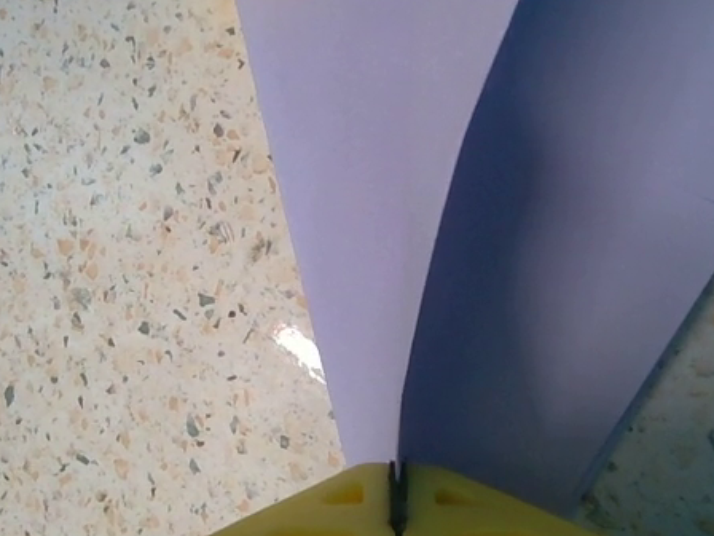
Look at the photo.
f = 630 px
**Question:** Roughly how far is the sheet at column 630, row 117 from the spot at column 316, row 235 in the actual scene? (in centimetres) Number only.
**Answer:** 5.5

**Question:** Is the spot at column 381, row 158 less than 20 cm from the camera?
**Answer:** yes

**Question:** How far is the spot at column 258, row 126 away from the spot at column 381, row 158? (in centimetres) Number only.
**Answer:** 2.7

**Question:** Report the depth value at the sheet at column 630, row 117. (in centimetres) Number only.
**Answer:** 8.4

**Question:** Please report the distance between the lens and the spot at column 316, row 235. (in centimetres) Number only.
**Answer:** 11.2

